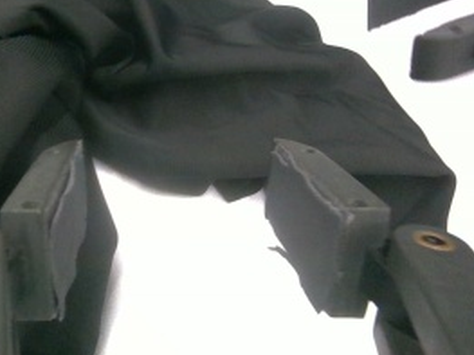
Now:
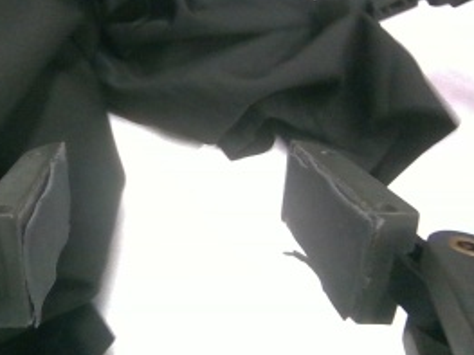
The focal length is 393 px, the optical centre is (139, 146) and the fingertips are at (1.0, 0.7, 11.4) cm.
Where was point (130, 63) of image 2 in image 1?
[117, 106]
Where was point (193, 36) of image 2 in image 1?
[175, 77]
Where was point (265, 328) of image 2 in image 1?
out of view
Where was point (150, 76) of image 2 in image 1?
[138, 118]
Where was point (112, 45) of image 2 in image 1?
[99, 90]
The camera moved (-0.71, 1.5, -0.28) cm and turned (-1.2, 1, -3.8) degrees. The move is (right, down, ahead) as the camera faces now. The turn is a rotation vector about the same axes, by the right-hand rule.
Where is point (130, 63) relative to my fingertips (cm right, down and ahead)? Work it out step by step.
In image 1: (117, 106)
Lens distortion: small
With the camera's turn undone = (117, 106) rotated by (1.2, -1, 3.8) degrees = (113, 96)
Disparity in y = 96 − 63 = 33 px
Pixels from centre = 96 − 146 = -50 px
Depth = (focal length × move down − pixels from centre × move ahead) ÷ disparity = (393 × 1.5 − (-50) × (-0.28)) ÷ 33 = (589.5 − 14) ÷ 33 = 575.5 ÷ 33 = 17.4 cm
Right of the camera = (x − centre x) × depth ÷ focal length = (130 − 139) × 17.4 ÷ 393 = -0.4 cm
Down from the camera = (y − centre y) × depth ÷ focal length = (63 − 146) × 17.4 ÷ 393 = -3.7 cm
From the fingertips = (right, down, depth) − fingertips = (-0.4, -3.7, 17.4) − (1.0, 0.7, 11.4) = (-1.4, -4.4, 6.0) cm
If I closed now, would that point be between the fingertips? no
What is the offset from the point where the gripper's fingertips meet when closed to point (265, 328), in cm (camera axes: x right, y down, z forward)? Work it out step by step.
In image 1: out of view, so can't triangulate
Depth ≈ 12.9 cm
Right of the camera = (x − centre x) × depth ÷ focal length = (265 − 139) × 12.9 ÷ 393 = 4.1 cm
Down from the camera = (y − centre y) × depth ÷ focal length = (328 − 146) × 12.9 ÷ 393 = 6.0 cm
From the fingertips = (right, down, depth) − fingertips = (4.1, 6.0, 12.9) − (1.0, 0.7, 11.4) = (3.1, 5.3, 1.5) cm
If I closed now, would that point be between the fingertips? no
